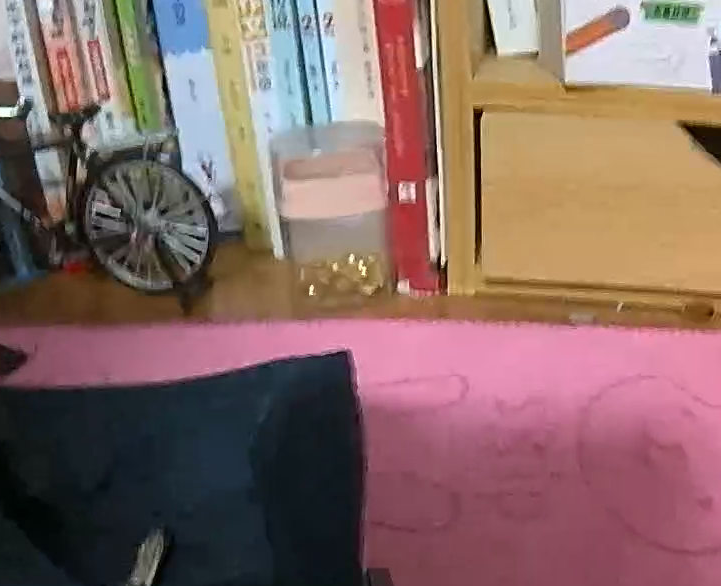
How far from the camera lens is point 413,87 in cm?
28.2

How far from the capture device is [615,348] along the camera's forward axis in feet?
0.848

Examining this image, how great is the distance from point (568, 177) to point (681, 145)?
4.4 cm

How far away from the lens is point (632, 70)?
25.2 centimetres

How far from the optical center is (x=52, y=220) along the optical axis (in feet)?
1.130

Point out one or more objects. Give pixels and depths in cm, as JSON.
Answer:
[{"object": "jacket", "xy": [22, 502], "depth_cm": 16.4}]

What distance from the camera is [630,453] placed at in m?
0.210

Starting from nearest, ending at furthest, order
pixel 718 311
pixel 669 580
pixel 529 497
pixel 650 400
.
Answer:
pixel 669 580, pixel 529 497, pixel 650 400, pixel 718 311

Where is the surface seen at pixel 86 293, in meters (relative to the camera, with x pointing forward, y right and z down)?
(0.334, -0.126, -0.002)

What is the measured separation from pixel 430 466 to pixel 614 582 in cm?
6.5

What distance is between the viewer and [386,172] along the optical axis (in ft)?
0.969

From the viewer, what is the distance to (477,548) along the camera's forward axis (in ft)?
0.597

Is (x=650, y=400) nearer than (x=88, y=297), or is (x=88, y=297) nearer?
(x=650, y=400)

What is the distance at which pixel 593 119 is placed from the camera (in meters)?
0.258

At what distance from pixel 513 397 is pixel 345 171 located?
11.7 cm

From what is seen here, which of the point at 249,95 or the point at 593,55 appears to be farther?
the point at 249,95

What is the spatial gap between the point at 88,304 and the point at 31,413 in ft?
0.509

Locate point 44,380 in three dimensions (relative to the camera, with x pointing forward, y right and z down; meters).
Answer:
(0.271, -0.121, 0.031)
